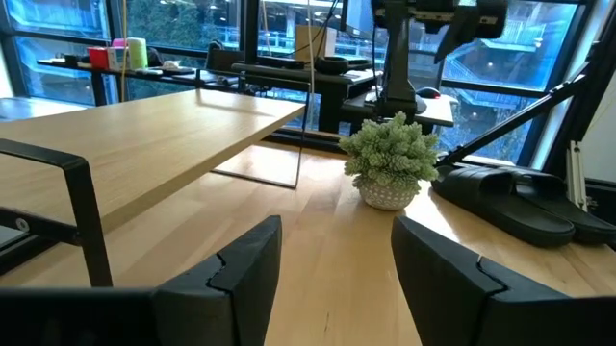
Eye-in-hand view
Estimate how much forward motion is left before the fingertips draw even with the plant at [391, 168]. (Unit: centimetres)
Roughly 33.8 centimetres
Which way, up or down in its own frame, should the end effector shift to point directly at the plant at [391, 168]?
Down
